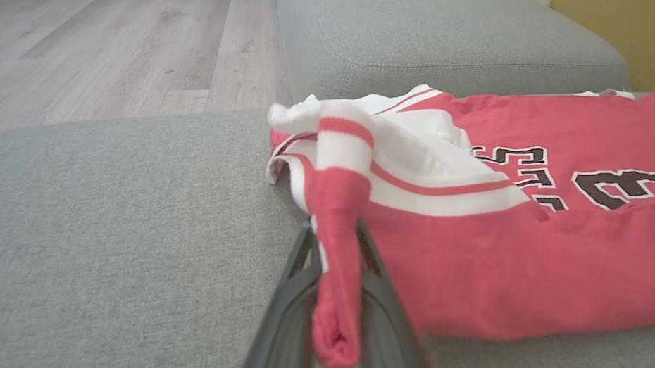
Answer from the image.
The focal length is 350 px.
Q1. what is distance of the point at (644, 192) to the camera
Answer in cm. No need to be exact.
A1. about 21cm

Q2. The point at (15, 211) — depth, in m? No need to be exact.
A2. about 0.21m

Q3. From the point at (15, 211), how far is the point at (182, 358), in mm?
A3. about 159mm

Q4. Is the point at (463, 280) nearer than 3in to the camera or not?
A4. no

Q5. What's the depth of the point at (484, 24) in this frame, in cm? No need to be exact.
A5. about 57cm

